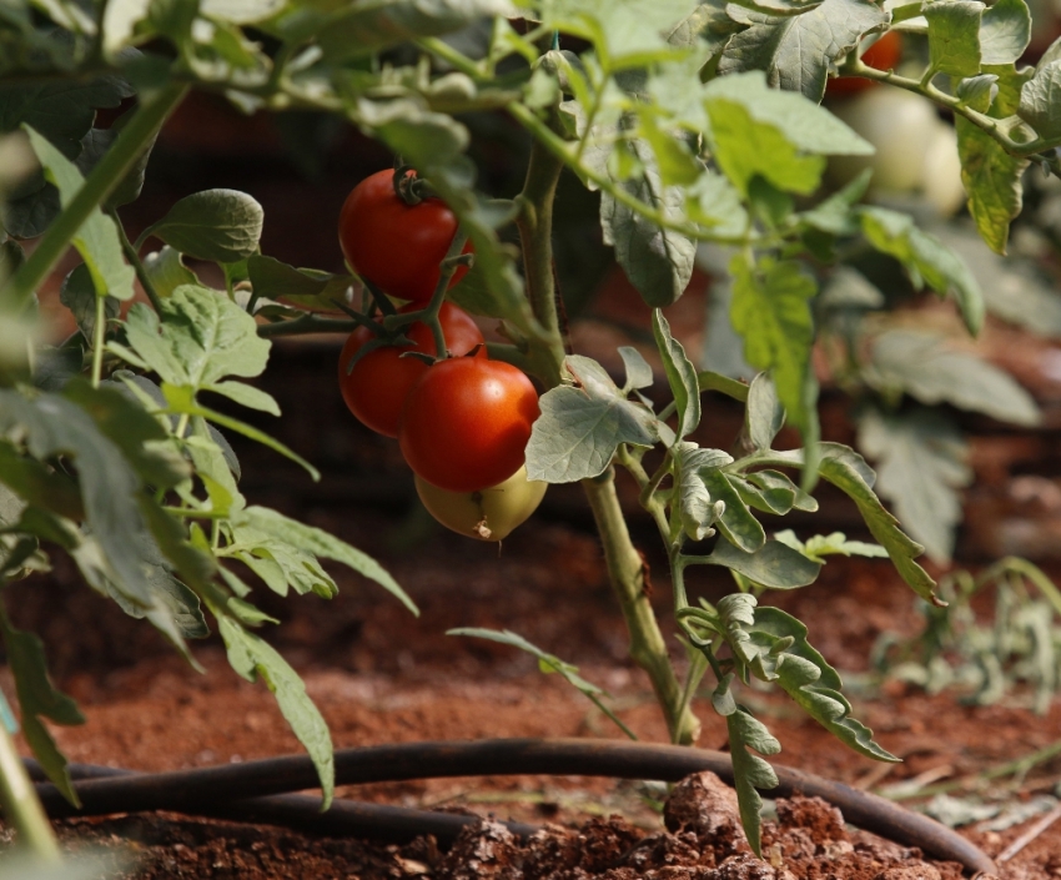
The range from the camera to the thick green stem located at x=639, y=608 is 32 in.
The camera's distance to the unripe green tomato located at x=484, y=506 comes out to 30 in.
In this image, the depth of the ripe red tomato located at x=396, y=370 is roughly 29 in.
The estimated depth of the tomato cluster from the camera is 28 in.
